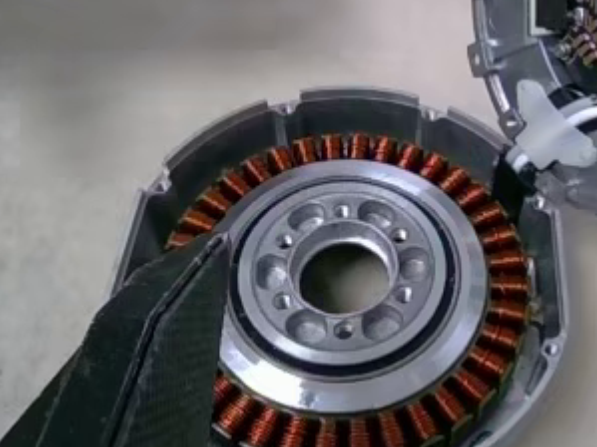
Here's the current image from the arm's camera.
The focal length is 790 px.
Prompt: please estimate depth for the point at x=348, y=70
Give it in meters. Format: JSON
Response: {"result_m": 0.215}

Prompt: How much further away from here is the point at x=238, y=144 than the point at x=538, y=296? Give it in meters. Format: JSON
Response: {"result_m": 0.028}

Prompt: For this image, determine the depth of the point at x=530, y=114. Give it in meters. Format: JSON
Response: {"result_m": 0.149}

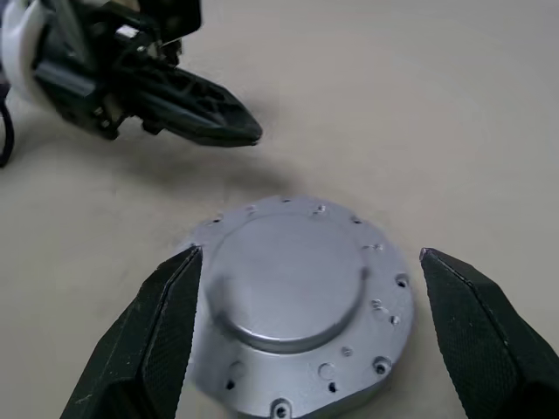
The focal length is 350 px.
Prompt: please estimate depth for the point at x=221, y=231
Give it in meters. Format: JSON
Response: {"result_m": 0.122}

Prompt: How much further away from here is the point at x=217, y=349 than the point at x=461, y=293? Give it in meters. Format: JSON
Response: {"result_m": 0.024}

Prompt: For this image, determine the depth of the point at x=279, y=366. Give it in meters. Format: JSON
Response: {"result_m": 0.102}

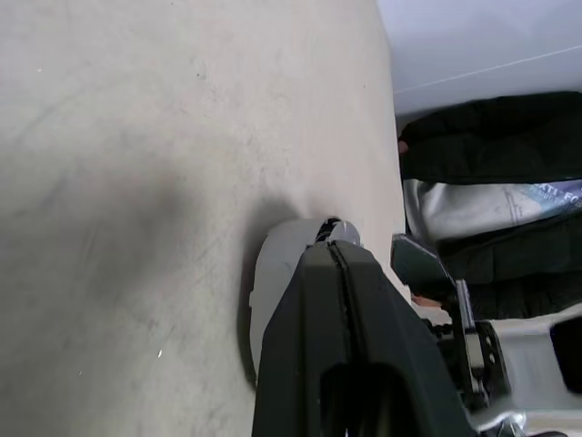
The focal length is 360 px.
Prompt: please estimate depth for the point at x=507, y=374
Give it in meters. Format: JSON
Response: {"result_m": 0.218}

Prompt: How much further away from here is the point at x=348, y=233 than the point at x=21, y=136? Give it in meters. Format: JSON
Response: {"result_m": 0.092}

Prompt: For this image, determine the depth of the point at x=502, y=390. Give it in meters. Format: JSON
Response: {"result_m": 0.219}

